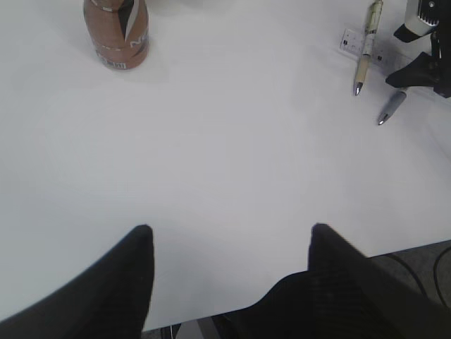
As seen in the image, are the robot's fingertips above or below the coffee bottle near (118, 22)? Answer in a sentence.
In the image, the robot's fingertips are below the coffee bottle near (118, 22).
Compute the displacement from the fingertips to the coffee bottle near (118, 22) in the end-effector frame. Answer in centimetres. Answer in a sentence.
Your fingertips get to the coffee bottle near (118, 22) if you move the hand 9.6 centimetres to the left, 7.3 centimetres up and 21.9 centimetres forward.
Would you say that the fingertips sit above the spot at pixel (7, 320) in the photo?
Yes.
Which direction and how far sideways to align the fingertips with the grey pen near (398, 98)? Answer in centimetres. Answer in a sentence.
The horizontal offset in the image from the tool tip to the grey pen near (398, 98) is 22.3 centimetres to the right.
